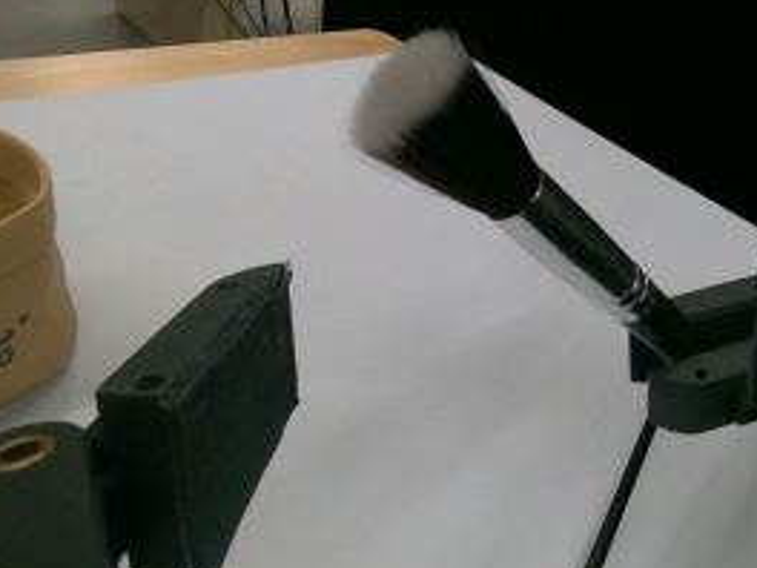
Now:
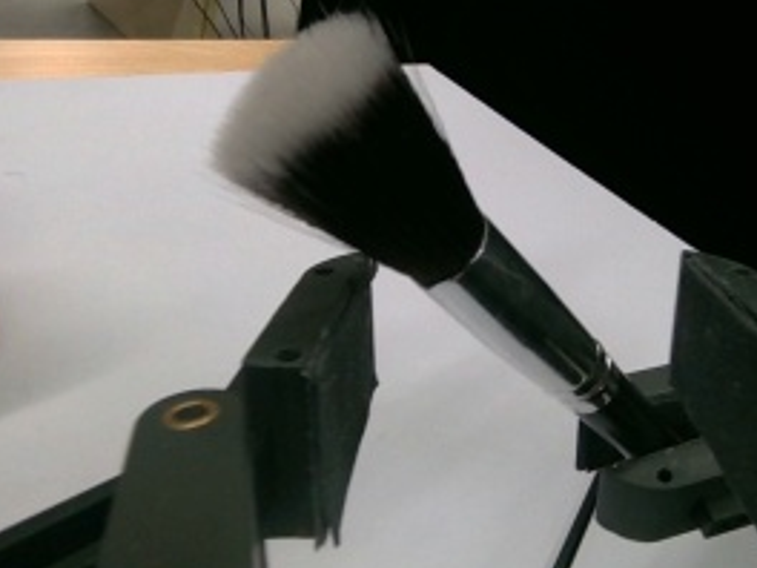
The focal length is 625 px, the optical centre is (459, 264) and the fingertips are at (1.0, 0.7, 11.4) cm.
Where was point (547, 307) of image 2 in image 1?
[594, 235]
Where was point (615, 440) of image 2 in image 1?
[658, 348]
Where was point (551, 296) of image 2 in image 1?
[596, 228]
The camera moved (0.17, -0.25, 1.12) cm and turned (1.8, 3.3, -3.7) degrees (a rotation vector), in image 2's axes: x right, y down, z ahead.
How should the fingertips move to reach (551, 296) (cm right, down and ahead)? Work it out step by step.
Match in image 1: (596, 228)
Lens distortion: too large to triangulate
Estimated depth ~ 9.4 cm
Right of the camera = (x - centre x) * depth / focal length = (551 - 459) * 9.4 / 625 = 1.4 cm
Down from the camera = (y - centre y) * depth / focal length = (296 - 264) * 9.4 / 625 = 0.5 cm
From the fingertips = (right, down, depth) - fingertips = (1.4, 0.5, 9.4) - (1.0, 0.7, 11.4) = (0.4, -0.2, -2.0) cm
Would the fingertips close on that exact spot? yes
